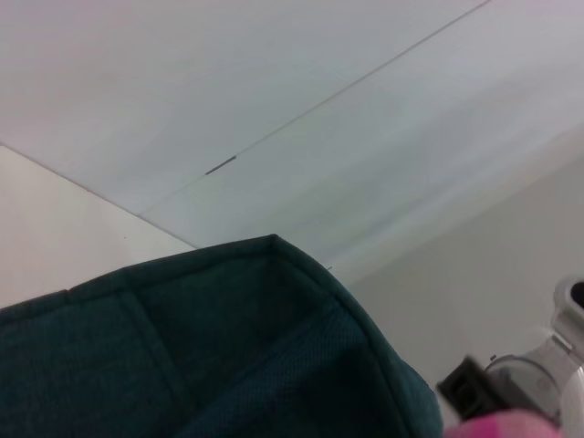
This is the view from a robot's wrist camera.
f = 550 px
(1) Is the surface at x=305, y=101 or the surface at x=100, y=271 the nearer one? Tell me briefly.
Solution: The surface at x=100, y=271, it seems.
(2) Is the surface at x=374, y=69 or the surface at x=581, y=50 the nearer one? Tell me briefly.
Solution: The surface at x=374, y=69, it seems.
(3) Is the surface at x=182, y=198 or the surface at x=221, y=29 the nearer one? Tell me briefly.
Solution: The surface at x=221, y=29, it seems.
